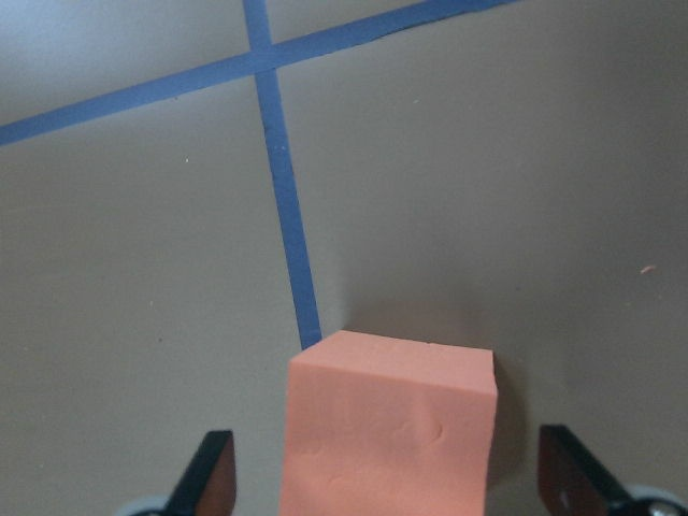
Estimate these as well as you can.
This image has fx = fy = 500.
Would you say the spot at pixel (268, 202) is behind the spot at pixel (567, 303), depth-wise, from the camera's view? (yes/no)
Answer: Yes.
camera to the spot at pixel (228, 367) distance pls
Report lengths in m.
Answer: 0.221 m.
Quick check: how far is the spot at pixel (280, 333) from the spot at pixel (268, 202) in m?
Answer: 0.057 m.
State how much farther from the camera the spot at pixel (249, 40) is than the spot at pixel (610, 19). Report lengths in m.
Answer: 0.035 m.
